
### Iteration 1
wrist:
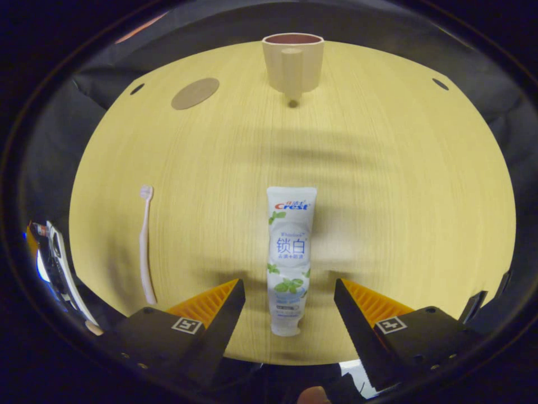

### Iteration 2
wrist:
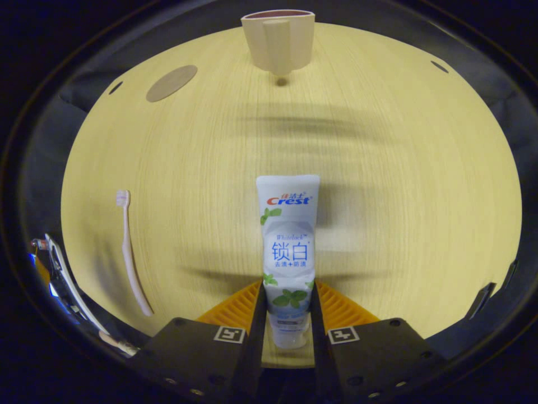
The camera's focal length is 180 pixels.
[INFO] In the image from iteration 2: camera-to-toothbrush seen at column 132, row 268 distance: 14.8 centimetres
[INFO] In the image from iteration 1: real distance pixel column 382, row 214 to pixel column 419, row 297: 12.3 centimetres
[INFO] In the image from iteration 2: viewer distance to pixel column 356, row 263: 13.0 centimetres
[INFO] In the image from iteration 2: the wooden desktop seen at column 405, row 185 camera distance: 13.1 centimetres
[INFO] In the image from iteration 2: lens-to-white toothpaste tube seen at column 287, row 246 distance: 11.2 centimetres
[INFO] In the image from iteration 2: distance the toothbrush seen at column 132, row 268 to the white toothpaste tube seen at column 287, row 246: 17.6 centimetres
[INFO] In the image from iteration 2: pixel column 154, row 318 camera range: 14.8 centimetres
